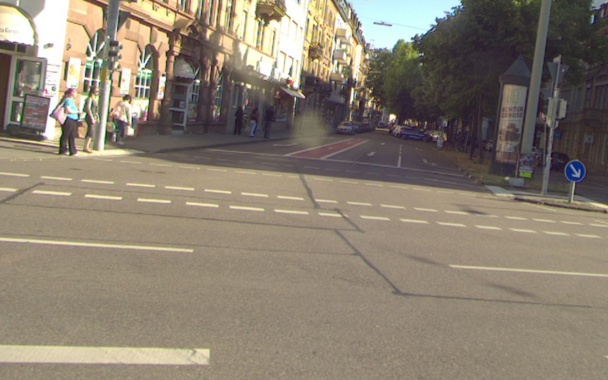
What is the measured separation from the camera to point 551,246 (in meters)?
9.45

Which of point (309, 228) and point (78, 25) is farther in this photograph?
point (78, 25)

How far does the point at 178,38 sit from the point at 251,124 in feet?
32.1

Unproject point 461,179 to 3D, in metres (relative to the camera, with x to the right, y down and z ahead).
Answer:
(5.92, -0.38, 23.09)

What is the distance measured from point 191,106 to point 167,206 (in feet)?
75.6

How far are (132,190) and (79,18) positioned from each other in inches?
424

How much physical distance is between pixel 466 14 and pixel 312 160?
42.9 feet

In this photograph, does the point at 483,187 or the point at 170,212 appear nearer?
the point at 170,212

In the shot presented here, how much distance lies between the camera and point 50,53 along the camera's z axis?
18448 millimetres

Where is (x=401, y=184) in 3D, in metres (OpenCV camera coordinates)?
(2.77, -0.16, 17.65)

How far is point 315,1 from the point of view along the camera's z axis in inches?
2390

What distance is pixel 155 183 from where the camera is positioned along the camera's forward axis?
38.8 feet

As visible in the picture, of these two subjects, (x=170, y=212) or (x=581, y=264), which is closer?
(x=581, y=264)

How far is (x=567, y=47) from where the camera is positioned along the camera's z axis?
30.1 meters

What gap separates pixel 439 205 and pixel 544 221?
2.25m

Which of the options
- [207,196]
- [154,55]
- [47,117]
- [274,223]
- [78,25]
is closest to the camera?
[274,223]

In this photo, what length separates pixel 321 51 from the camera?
6369 centimetres

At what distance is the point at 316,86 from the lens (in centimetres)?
6250

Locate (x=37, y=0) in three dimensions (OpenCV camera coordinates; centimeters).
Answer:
(-728, -506, 1792)

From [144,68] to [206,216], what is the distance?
18.3 m

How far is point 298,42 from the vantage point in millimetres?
54630

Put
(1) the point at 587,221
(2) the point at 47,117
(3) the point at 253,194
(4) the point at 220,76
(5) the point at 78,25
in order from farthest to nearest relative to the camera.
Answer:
(4) the point at 220,76 > (5) the point at 78,25 > (2) the point at 47,117 > (1) the point at 587,221 > (3) the point at 253,194

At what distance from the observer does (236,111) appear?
38246 mm
